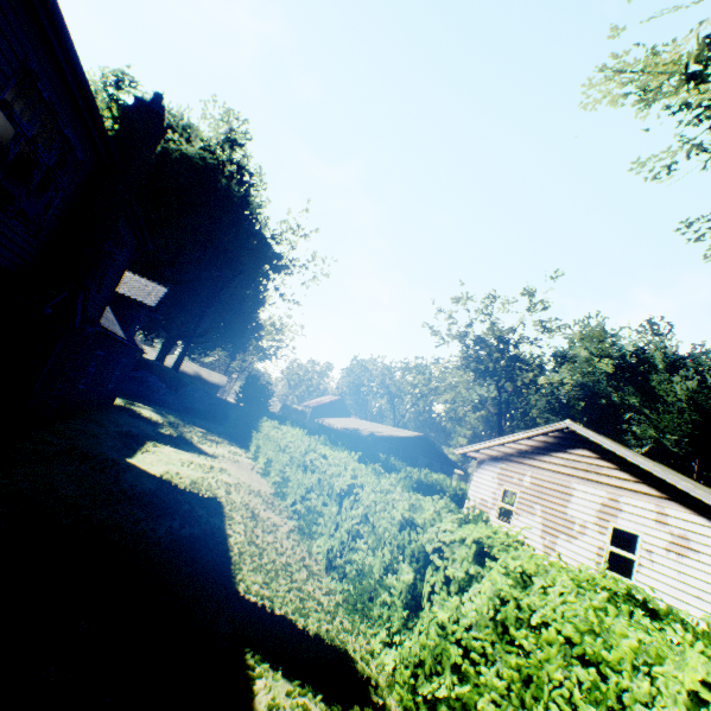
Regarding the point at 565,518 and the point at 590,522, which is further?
the point at 565,518

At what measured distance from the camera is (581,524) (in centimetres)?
1344

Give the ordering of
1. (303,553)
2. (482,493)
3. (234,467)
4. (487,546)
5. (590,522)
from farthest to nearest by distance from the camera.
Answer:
(482,493) → (234,467) → (590,522) → (303,553) → (487,546)

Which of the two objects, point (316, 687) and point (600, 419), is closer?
point (316, 687)

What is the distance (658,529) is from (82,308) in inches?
687

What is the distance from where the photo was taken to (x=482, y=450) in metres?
19.3

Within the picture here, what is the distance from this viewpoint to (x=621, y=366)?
61639mm

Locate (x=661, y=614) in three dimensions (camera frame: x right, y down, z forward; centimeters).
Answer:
(350, 295, 427)

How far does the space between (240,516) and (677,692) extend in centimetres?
915

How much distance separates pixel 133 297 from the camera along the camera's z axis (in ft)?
63.2

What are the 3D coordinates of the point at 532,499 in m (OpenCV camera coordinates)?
(7.32, 5.95, 15.60)

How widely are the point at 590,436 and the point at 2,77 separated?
17493mm

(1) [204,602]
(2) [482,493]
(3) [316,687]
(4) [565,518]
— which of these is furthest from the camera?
(2) [482,493]

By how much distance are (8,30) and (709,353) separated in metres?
87.0

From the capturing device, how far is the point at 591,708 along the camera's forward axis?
317 centimetres

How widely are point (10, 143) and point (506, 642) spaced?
575 inches

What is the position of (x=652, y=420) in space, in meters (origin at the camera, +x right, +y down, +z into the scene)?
(42.91, 9.46, 54.30)

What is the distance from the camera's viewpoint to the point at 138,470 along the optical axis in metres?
10.7

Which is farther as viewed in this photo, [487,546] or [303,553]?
[303,553]

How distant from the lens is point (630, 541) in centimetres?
2061

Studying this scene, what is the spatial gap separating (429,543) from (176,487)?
24.7 feet

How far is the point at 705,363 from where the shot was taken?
54.8 m

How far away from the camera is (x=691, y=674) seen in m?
2.73
